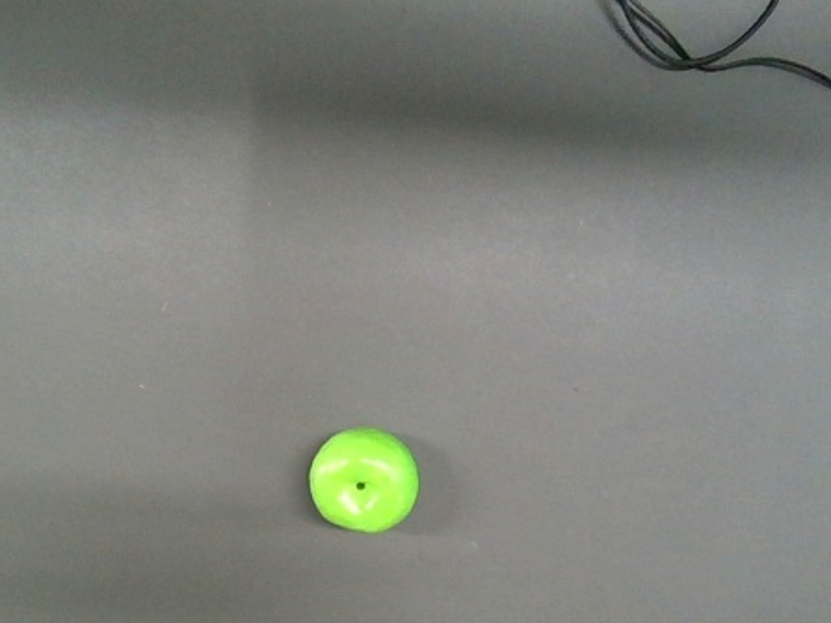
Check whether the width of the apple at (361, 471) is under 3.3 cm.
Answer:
no
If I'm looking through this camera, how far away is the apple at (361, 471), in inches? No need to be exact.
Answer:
20 in
